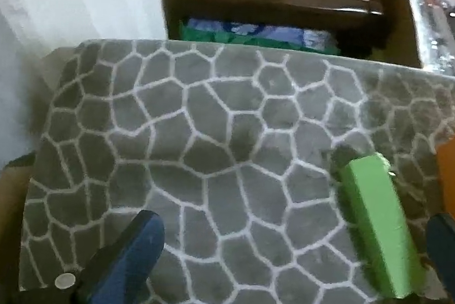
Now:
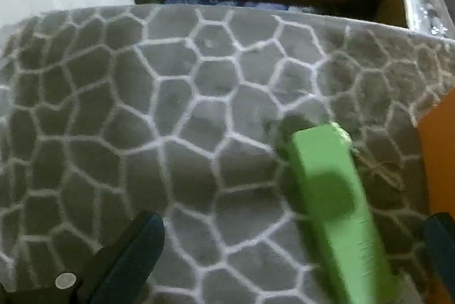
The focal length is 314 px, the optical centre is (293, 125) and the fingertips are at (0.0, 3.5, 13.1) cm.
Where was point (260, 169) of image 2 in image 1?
[320, 188]
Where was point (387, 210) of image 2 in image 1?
[415, 219]
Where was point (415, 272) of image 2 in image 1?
[434, 266]
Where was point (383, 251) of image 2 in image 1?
[414, 249]
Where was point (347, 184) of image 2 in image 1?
[388, 200]
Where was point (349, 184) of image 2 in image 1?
[390, 199]
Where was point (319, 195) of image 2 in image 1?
[370, 209]
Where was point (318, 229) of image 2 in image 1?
[365, 234]
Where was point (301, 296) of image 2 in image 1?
[352, 286]
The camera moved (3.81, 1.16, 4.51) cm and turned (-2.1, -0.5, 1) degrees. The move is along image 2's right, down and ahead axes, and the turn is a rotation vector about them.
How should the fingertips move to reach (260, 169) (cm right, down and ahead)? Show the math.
In image 1: (320, 188)
Lens distortion: small
With the camera's turn undone = (320, 188) rotated by (2.1, 0.5, -1) degrees = (324, 176)
Disparity in x = 324 - 260 = 64 px
Pixels from centre = 324 - 293 = 31 px
Depth = (focal length · move right - pixels from centre · move ahead) / disparity = (314 · 3.81 - 31 · 4.51) / 64 = (1196.34 - 139.81) / 64 = 1056.53 / 64 = 16.5 cm
Right of the camera = (x - centre x) · depth / focal length = (260 - 293) · 16.5 / 314 = -1.7 cm
Down from the camera = (y - centre y) · depth / focal length = (169 - 125) · 16.5 / 314 = 2.3 cm
From the fingertips = (right, down, depth) - fingertips = (-1.7, 2.3, 16.5) - (0.0, 3.5, 13.1) = (-1.7, -1.2, 3.4) cm
Between the fingers? no
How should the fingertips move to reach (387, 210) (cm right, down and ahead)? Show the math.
In image 1: (415, 219)
Lens distortion: too large to triangulate
Depth by eye ≈ 16.9 cm
Right of the camera ≈ 5.4 cm
Down from the camera ≈ 4.9 cm
From the fingertips = (right, down, depth) - fingertips = (5.4, 4.9, 16.9) - (0.0, 3.5, 13.1) = (5.4, 1.4, 3.8) cm
Between the fingers? no
